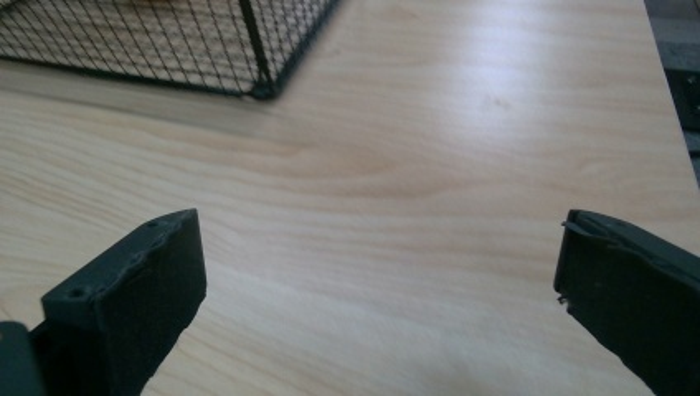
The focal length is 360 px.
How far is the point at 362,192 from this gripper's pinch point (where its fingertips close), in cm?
7.7

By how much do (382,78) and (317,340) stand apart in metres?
0.176

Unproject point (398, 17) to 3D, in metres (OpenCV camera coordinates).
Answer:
(0.040, -0.148, 0.293)

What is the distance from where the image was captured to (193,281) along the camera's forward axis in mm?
80

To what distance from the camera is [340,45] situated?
0.898ft

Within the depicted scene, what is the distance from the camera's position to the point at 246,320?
153 mm

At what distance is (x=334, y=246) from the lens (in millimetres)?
171

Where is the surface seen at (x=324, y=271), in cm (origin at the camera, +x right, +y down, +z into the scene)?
(-1.1, 3.4, 16.4)

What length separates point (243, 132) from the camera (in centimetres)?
22.3

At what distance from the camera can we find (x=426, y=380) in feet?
0.441

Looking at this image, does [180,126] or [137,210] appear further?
[180,126]

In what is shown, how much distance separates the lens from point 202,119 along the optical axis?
23.4cm

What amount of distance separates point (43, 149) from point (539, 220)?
295 mm

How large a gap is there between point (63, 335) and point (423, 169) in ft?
0.550

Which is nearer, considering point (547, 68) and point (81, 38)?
point (547, 68)

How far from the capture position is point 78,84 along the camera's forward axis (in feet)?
0.879

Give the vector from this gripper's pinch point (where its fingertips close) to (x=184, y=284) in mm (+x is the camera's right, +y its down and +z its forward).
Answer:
(-44, 12, -36)

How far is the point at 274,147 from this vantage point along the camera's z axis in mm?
213

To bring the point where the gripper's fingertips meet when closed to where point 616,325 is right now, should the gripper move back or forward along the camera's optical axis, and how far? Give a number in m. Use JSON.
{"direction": "back", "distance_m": 0.042}

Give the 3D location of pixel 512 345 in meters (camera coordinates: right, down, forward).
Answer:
(0.064, 0.058, 0.139)

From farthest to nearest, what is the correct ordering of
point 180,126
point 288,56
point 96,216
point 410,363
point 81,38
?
point 81,38
point 288,56
point 180,126
point 96,216
point 410,363

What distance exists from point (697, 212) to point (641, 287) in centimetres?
15.1

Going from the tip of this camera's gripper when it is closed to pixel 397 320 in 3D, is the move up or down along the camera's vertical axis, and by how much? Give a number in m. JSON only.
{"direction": "down", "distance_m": 0.044}

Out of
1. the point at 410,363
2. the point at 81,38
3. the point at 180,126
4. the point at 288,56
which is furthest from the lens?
the point at 81,38

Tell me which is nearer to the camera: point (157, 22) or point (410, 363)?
point (410, 363)

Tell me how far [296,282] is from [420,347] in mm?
59

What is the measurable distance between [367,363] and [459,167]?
11.1 centimetres
